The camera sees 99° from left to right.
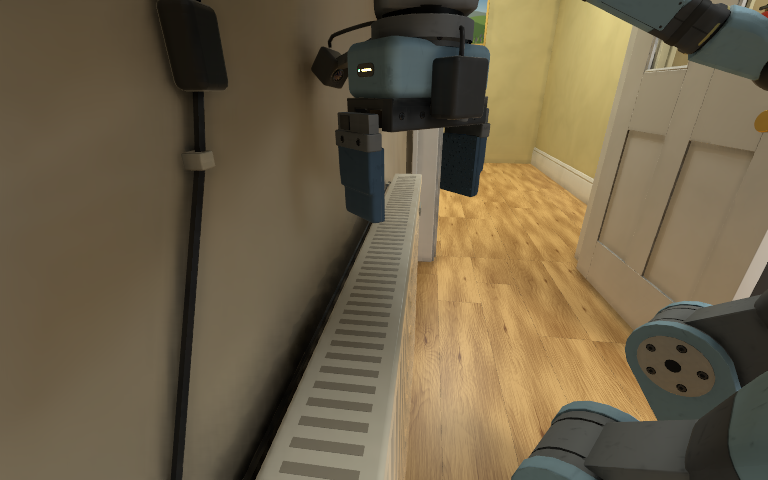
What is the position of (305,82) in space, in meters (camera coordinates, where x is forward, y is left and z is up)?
(0.299, 0.071, 0.142)

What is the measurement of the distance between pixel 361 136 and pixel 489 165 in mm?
4358

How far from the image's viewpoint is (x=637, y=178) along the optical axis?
1.311m

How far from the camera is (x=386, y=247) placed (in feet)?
1.416

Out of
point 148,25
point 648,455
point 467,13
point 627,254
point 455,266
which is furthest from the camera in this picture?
point 455,266

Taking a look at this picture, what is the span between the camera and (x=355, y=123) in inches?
8.51

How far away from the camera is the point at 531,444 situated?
2.929 ft

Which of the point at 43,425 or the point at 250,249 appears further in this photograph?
the point at 250,249

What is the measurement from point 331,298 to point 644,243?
1.350 metres

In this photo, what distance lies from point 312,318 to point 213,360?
0.545 ft

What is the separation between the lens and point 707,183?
39.42 inches

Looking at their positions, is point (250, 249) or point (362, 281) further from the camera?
point (362, 281)

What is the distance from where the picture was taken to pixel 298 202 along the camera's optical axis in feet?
0.972

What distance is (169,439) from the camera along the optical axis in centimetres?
15.5

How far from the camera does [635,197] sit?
132.0cm

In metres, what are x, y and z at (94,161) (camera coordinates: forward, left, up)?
(0.114, 0.099, 0.027)

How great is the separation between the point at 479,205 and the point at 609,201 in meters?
1.299

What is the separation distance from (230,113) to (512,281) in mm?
1663

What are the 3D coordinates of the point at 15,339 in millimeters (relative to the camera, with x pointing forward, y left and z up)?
(94, 104, -28)

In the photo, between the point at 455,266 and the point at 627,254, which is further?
the point at 455,266

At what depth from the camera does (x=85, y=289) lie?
11.3cm

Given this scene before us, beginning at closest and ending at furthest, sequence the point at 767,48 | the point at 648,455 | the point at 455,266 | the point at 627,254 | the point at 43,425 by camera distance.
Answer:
the point at 43,425 < the point at 648,455 < the point at 767,48 < the point at 627,254 < the point at 455,266

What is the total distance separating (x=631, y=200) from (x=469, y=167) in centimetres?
141.1
